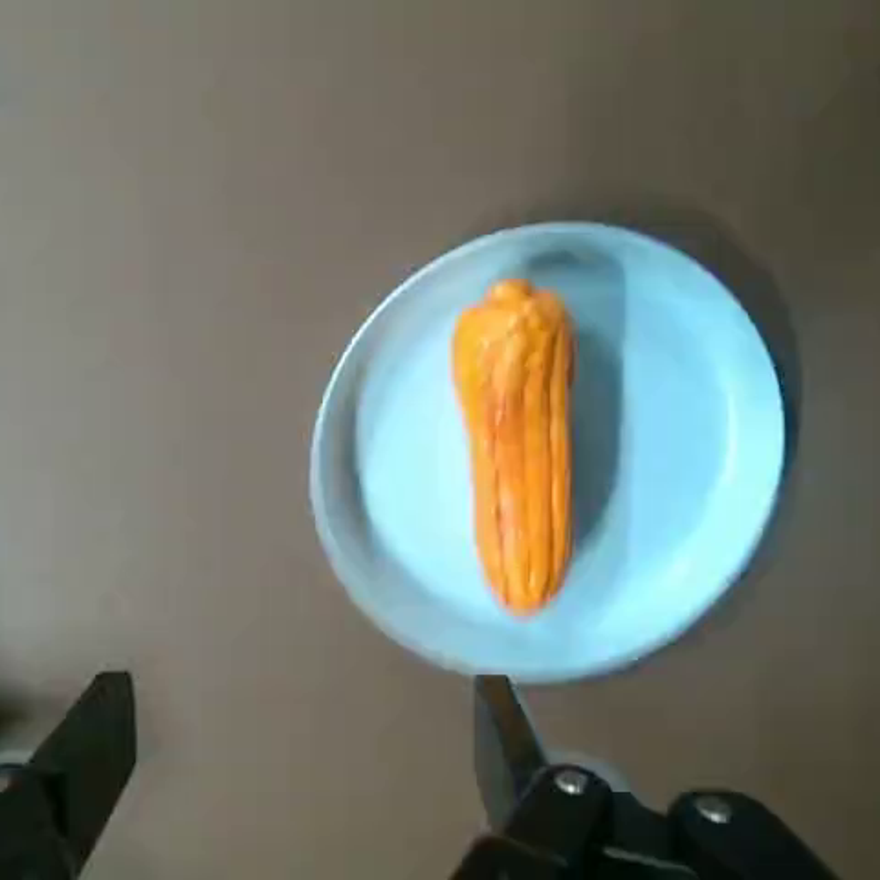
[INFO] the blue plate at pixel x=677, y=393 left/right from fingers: Right 14.2 centimeters.
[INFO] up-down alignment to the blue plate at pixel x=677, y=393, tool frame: Up 5.9 centimeters.
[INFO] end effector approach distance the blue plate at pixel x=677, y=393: 14.0 centimeters.
